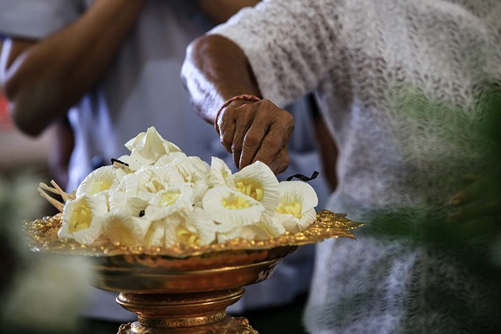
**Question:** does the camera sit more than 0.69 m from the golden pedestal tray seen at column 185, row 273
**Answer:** Yes.

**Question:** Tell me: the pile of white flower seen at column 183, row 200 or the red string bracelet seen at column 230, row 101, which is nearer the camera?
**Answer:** The pile of white flower.

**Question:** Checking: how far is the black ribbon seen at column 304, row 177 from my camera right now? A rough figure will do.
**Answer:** 1.2 m.

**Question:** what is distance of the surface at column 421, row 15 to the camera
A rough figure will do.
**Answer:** 1.8 m.

